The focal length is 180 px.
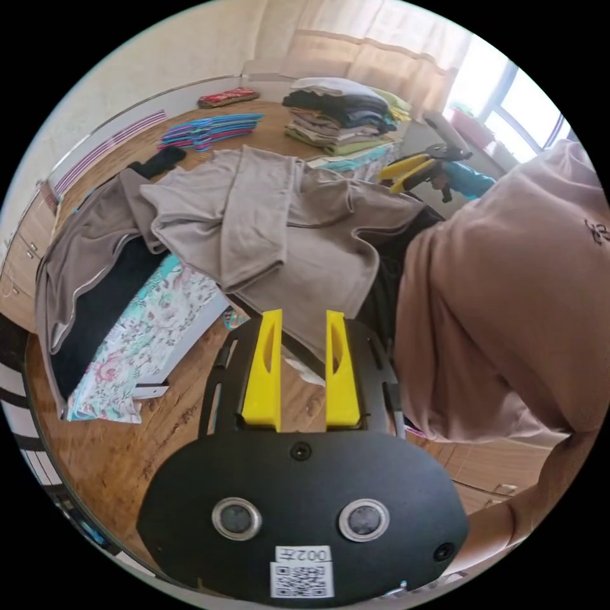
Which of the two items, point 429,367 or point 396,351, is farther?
point 396,351

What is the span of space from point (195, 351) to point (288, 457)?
1011 mm

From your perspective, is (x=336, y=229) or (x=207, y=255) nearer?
(x=207, y=255)

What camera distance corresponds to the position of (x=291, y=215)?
388mm

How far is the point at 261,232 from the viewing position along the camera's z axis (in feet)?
1.110

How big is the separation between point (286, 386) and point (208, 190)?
88.0 centimetres

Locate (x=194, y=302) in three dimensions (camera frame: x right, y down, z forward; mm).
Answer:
(-379, -23, 527)

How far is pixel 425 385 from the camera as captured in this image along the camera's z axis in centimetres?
19.0

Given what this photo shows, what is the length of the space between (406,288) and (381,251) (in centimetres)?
12.5

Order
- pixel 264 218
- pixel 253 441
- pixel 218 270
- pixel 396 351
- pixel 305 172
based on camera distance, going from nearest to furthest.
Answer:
pixel 253 441
pixel 396 351
pixel 218 270
pixel 264 218
pixel 305 172

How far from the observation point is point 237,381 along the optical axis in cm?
7.2

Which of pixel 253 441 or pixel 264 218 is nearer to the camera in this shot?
pixel 253 441

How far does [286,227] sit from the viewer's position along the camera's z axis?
36.1cm

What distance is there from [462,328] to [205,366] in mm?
1013

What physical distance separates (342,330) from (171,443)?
1.167m

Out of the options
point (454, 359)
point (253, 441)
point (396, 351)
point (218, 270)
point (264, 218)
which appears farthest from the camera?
point (264, 218)

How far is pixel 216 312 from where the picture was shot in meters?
0.781

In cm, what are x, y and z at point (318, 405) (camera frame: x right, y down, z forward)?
(5.5, 50.0, 85.1)

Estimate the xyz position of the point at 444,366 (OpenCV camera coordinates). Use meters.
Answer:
(0.172, 0.073, 0.180)

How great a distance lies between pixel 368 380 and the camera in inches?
2.88

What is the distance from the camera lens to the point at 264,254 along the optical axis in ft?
0.957

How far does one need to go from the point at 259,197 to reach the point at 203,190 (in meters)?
0.177

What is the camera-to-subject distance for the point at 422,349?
0.668 ft
